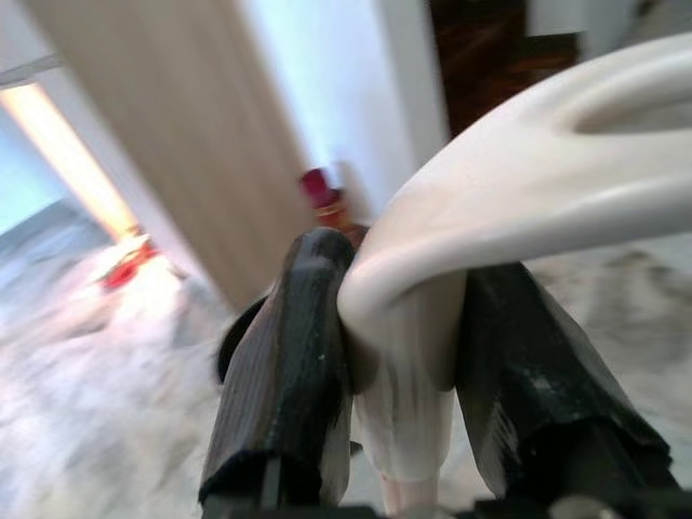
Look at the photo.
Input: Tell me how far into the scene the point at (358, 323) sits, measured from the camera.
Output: Somewhere near 6.6 cm.
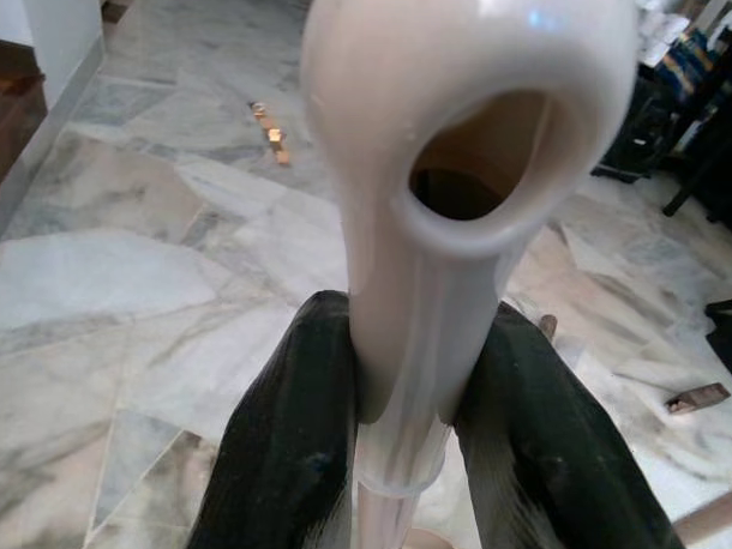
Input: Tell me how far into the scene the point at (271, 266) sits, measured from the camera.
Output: Somewhere near 117.9 cm.
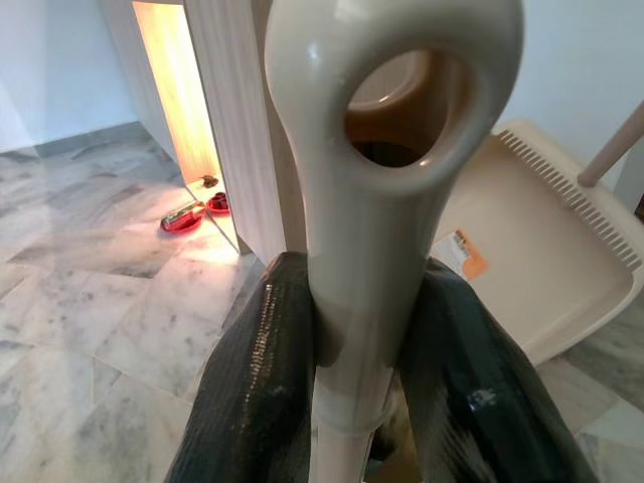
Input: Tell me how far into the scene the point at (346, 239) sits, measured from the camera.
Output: Somewhere near 6.4 cm.
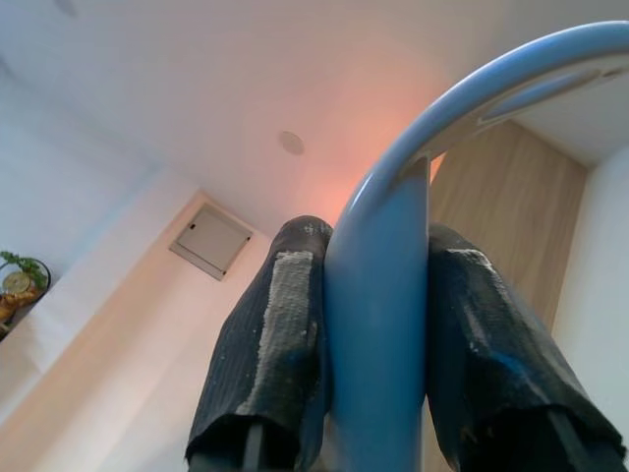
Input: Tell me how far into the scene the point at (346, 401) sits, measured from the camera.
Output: Somewhere near 7.4 cm.
